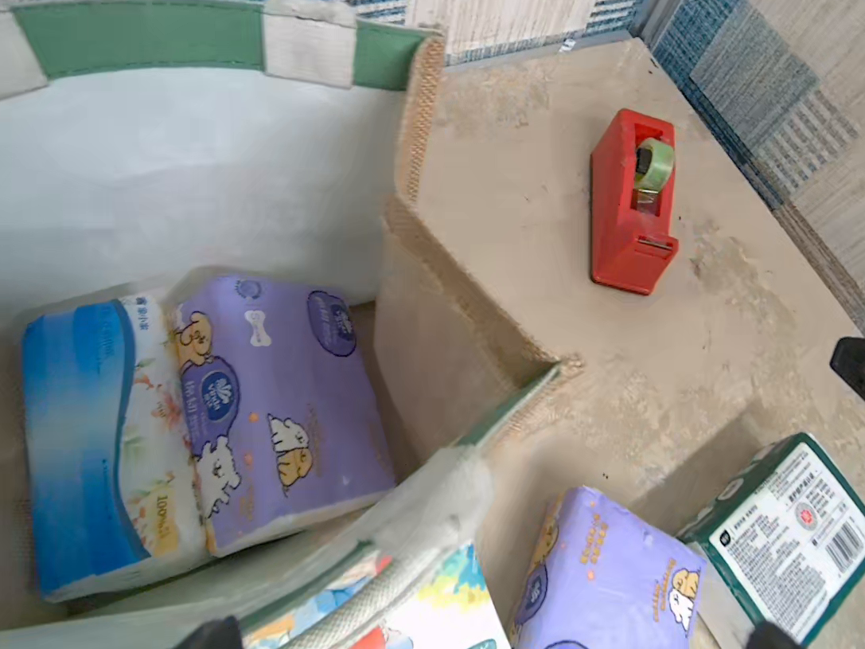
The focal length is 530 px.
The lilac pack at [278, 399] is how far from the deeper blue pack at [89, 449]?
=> around 9.0 cm
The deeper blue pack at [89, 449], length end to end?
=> around 13.9 cm
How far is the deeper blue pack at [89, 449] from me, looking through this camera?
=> around 26.4 cm
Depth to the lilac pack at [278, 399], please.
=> around 28.5 cm
